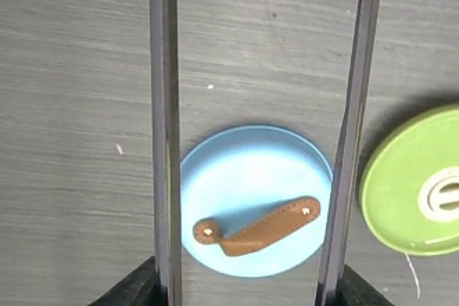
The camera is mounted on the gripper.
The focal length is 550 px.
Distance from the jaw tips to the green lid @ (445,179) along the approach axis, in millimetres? 161mm
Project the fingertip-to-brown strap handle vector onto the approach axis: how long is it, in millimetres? 126mm
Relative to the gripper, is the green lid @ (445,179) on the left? no
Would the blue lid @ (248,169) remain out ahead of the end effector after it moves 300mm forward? no
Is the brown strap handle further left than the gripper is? no
